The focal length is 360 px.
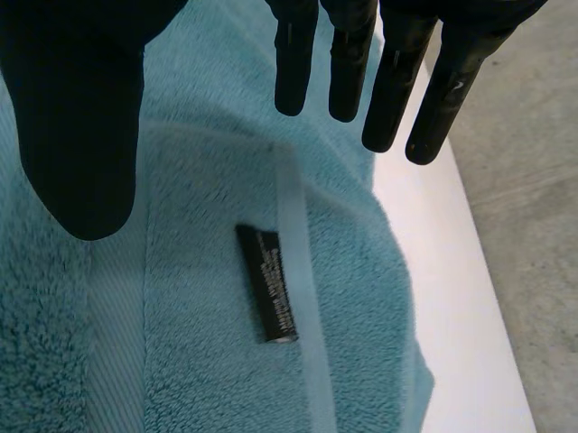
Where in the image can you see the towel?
[208, 344]

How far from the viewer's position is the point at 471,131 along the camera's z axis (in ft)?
1.872

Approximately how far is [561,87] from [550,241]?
217 mm

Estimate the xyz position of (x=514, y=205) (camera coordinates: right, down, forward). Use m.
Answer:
(0.328, -0.012, 0.506)

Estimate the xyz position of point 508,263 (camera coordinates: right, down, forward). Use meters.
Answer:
(0.314, 0.071, 0.497)

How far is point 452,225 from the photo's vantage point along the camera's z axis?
47.0 cm

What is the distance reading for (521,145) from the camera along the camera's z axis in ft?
1.689

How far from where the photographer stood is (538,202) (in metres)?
0.485

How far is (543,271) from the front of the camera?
0.466 meters

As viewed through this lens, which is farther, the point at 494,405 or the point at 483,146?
the point at 483,146

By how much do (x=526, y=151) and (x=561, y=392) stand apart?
0.319 m

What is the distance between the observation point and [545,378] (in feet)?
1.454

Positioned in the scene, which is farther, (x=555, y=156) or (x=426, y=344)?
(x=555, y=156)

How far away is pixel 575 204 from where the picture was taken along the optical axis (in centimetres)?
45.5

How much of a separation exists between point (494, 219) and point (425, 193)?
0.512 ft

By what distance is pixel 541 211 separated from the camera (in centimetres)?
48.1

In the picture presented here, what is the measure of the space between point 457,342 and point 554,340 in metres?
0.167

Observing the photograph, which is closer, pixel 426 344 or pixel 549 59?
pixel 426 344

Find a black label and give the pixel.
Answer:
(267, 284)
